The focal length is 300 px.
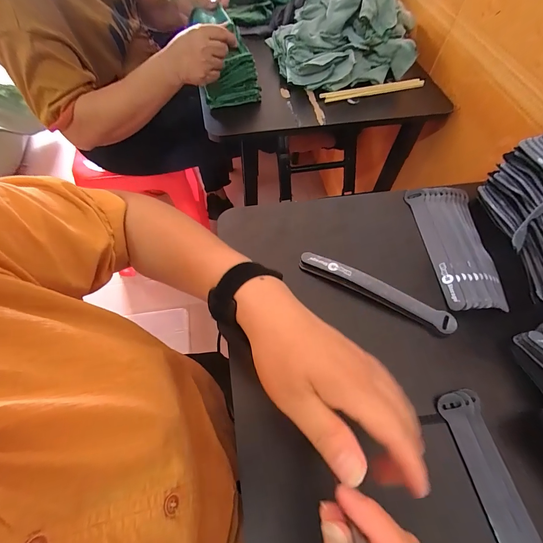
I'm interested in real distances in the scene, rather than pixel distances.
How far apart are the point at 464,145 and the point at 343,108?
0.283 meters

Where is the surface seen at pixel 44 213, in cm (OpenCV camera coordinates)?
(-18.0, -4.6, 23.6)

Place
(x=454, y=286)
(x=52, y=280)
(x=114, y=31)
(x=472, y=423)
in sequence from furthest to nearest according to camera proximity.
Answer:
(x=114, y=31) > (x=454, y=286) > (x=472, y=423) > (x=52, y=280)

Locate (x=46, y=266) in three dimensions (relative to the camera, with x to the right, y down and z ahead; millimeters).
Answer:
(-179, -4, 236)

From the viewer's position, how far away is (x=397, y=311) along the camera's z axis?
0.380m

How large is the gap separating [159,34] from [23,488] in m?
0.887

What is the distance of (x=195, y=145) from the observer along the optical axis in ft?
2.371

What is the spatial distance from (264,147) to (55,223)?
0.763 m

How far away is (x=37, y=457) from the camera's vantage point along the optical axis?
162mm

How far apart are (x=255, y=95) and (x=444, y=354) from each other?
539 millimetres

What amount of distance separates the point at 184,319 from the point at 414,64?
2.902 ft

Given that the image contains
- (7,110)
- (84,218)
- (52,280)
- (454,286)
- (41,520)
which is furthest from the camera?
(7,110)

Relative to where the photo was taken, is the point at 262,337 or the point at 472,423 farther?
the point at 472,423

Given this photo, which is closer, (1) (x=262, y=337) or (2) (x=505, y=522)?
(1) (x=262, y=337)

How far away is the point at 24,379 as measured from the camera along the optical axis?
17.8cm

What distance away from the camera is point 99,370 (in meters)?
0.217

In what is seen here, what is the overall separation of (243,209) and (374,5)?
1.449 feet

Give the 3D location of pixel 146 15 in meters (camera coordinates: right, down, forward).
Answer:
(-0.289, -0.589, 0.682)

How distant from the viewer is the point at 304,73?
0.587 m

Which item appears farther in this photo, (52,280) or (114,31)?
(114,31)

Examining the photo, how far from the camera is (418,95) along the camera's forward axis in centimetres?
59.8

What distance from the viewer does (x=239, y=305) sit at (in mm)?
237

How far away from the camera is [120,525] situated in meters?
0.188
